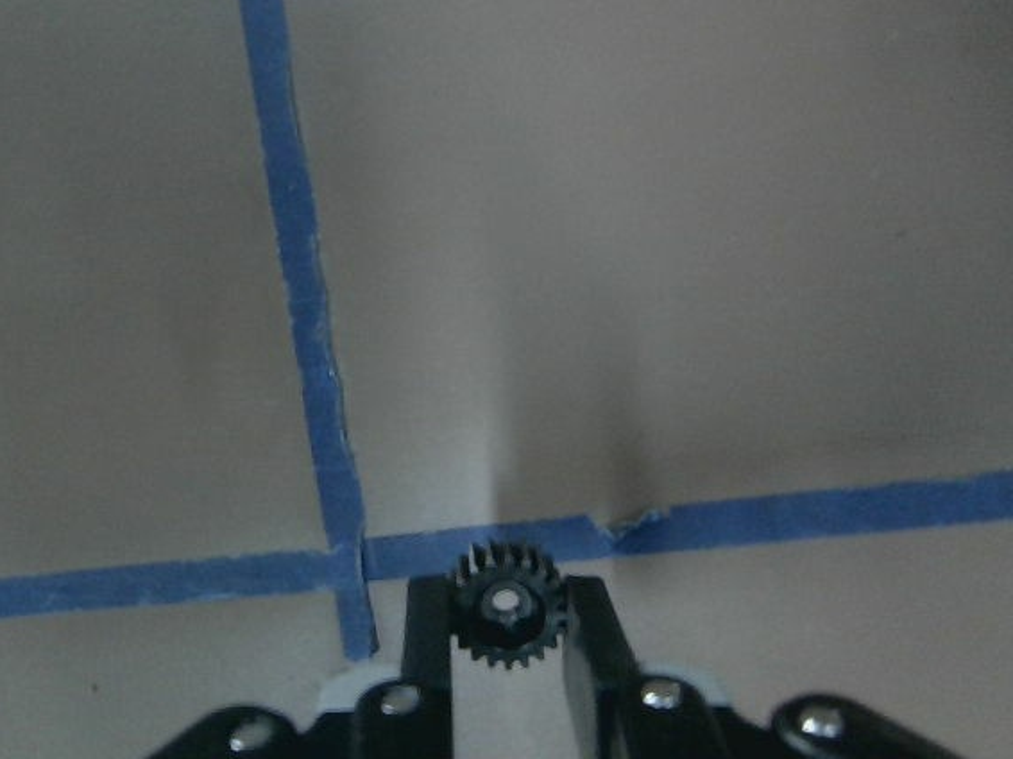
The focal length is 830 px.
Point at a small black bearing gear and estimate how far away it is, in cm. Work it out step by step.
Location: (509, 611)
Edges: (507, 545), (507, 666)
Size in pixels = 666 − 545 = 121 px
Physical size ≈ 2.2 cm
Distance = focal length × physical size ÷ size in pixels = 830 × 2.2 ÷ 121 = 15.1 cm
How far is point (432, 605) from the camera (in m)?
0.145
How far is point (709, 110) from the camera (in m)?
0.169
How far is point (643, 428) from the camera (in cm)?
17.6
